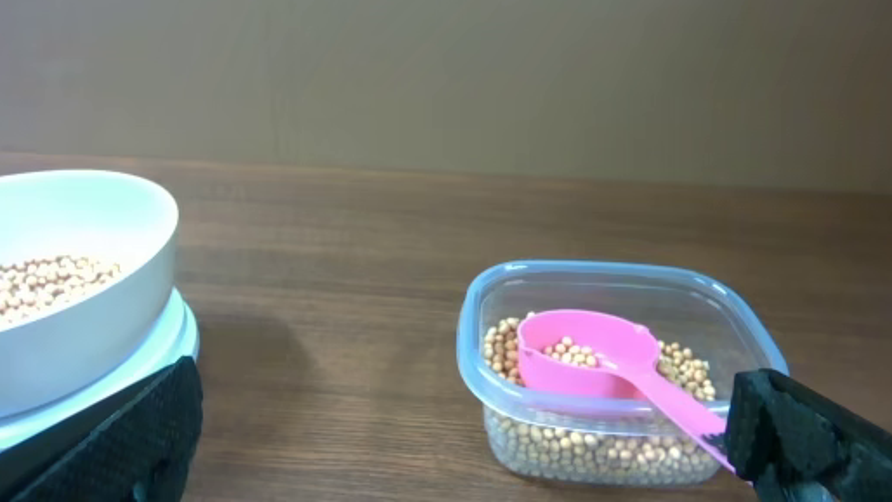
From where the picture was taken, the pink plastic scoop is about 31.8 cm away.
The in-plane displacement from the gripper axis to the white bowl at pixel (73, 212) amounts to 25.8 cm to the left and 9.1 cm down.
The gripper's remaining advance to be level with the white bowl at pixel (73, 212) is 24.4 cm.
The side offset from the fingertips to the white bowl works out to 25.8 cm to the left.
